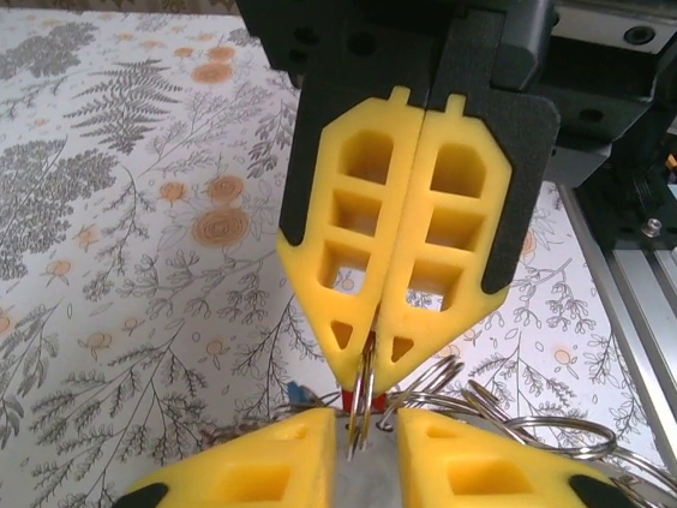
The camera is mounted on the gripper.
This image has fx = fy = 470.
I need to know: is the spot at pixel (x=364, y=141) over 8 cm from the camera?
Yep
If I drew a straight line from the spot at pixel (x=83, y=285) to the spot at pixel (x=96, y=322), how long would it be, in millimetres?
About 33 mm apart.
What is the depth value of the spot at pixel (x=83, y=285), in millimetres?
Depth: 303 mm.
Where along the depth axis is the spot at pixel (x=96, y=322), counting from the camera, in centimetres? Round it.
The depth is 28 cm.
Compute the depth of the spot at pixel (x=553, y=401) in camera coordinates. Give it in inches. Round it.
That's 10 in.
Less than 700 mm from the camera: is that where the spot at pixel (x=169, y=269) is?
Yep
